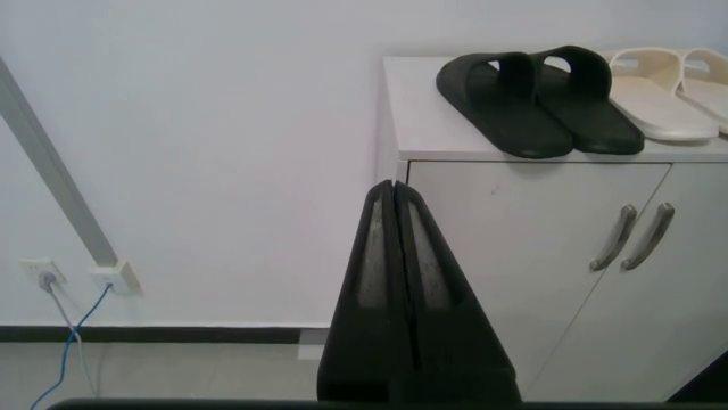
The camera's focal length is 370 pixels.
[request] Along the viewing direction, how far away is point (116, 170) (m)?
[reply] About 0.606m
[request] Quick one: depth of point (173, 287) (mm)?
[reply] About 788mm
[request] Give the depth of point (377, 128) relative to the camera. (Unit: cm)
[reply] About 57.0cm
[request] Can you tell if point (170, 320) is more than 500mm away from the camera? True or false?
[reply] True
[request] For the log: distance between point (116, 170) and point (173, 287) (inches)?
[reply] About 11.6in
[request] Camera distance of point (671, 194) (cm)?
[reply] About 34.0cm
